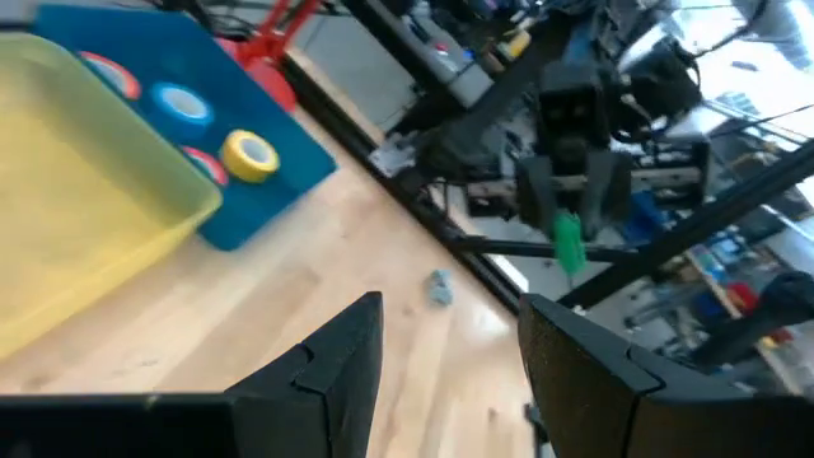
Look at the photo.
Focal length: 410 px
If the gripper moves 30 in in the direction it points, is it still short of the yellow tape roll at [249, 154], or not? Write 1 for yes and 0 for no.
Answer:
0
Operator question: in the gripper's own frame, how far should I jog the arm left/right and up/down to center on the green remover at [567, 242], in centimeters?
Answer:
Move the gripper 8.9 cm to the right and 3.9 cm down.
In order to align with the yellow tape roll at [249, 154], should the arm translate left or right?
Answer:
From what I can see, left.
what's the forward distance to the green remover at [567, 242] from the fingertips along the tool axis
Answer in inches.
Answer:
About 5.8 in.
